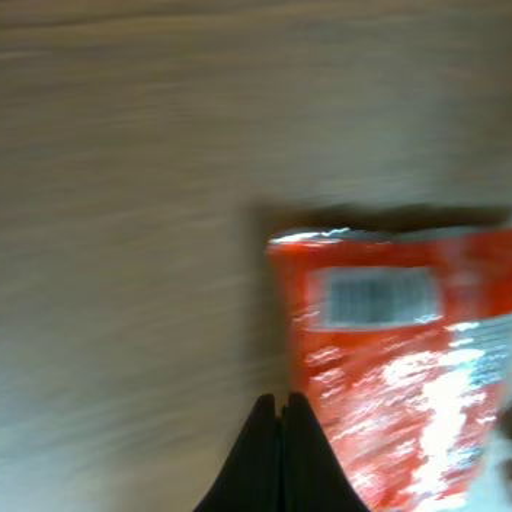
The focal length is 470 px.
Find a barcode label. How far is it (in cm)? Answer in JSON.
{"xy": [377, 296], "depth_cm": 16.6}
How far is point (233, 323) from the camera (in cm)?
19.0
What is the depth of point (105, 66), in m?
0.135
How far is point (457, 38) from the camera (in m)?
0.154
